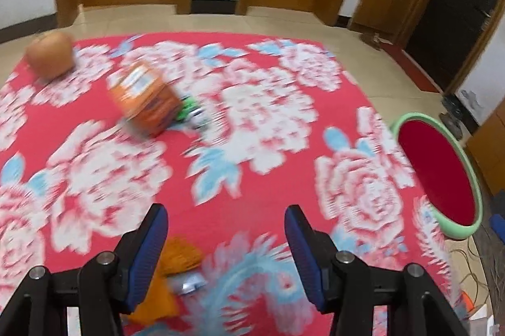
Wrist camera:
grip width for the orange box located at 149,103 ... 4.3 centimeters
